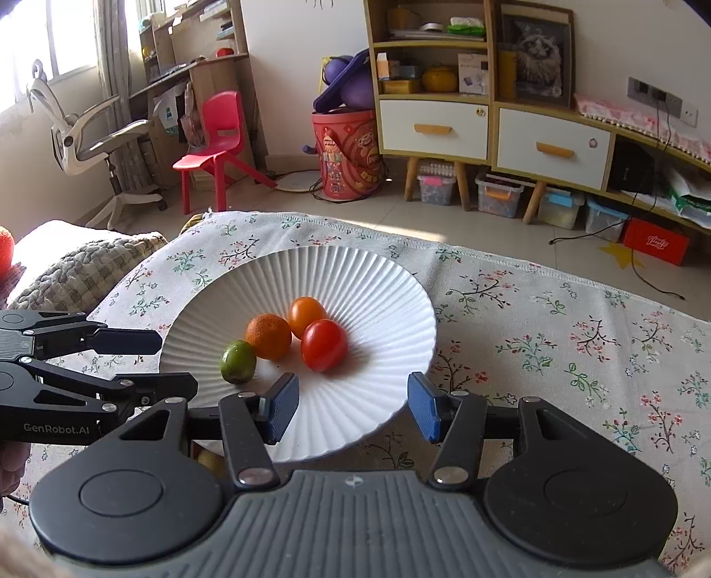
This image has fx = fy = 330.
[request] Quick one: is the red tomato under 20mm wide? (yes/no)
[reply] no
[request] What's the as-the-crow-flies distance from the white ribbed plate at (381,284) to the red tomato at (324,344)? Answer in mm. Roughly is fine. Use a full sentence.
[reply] The real-world distance between the white ribbed plate and the red tomato is approximately 76mm.
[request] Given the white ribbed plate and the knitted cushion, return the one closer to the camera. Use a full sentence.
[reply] In the comparison between the white ribbed plate and the knitted cushion, the closer to the camera is the white ribbed plate.
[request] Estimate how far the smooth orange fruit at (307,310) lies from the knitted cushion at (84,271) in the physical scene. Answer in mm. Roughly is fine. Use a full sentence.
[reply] The 3D distance between the knitted cushion and the smooth orange fruit comes to 372mm.
